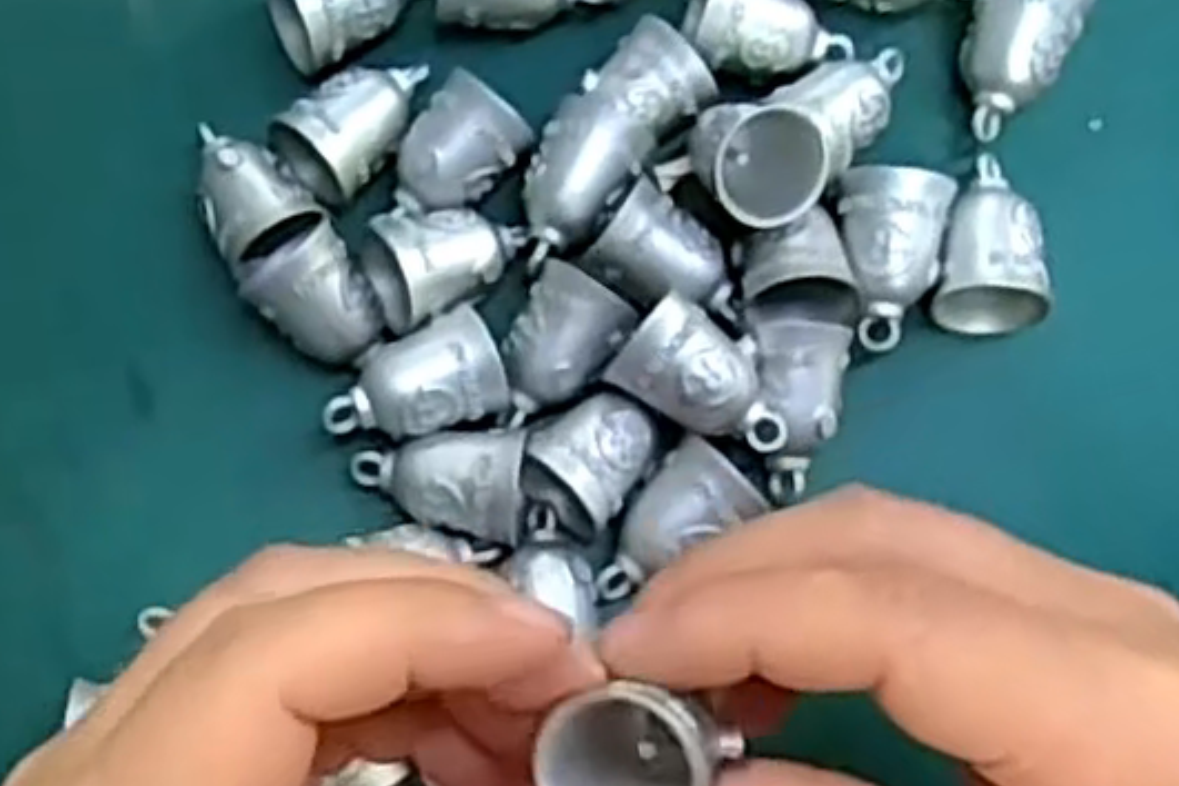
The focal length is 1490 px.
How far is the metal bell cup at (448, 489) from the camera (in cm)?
31.3
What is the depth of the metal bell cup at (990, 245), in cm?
32.4
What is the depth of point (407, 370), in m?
0.306
